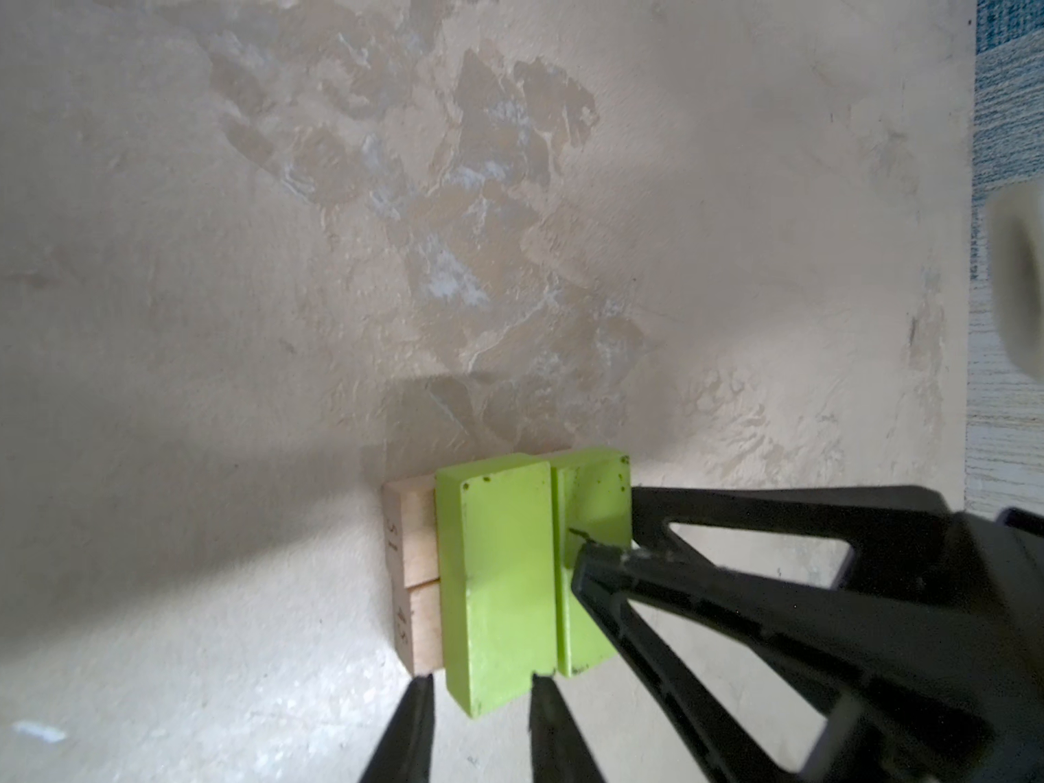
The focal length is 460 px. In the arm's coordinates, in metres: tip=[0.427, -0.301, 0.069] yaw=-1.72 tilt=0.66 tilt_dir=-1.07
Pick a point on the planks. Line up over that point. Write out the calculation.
Planks: at (414, 542)
Going straight down, the gripper lands at: (407, 587)
Gap right in the picture ≈ 0.002 m
Gap up in the picture ≈ 0.011 m
Picture right, in the arm's axes = (cos(yaw), sin(yaw)) = (cos(-1.72), sin(-1.72)) = (-0.149, -0.989)
Picture up, in the arm's axes = (-sin(yaw), cos(yaw)) = (0.989, -0.149)
Move = gap right × picture right + gap up × picture up = 0.002 × (-0.149, -0.989) + 0.011 × (0.989, -0.149) = (0.011, -0.004) m
New position = tip + move = (0.427, -0.301) + (0.011, -0.004) = (0.438, -0.305) m
Distance to move = √(0.011² + (-0.004)²) = 0.012 m
Lined up before moving (within 0.02 m)? 0.012 < 0.02, so yes
